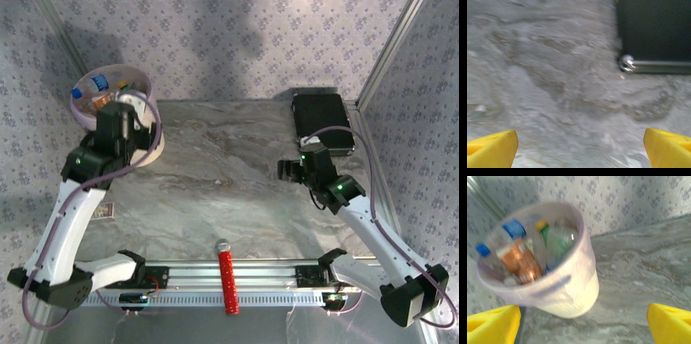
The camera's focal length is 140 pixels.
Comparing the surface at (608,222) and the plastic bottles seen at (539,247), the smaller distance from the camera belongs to the plastic bottles seen at (539,247).
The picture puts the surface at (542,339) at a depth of 46.4 cm.
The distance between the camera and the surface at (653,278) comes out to 47.6 cm.
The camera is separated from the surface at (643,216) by 59.4 cm.
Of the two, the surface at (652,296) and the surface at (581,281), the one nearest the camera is the surface at (581,281).
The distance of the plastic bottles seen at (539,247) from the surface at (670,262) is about 45.2 cm.
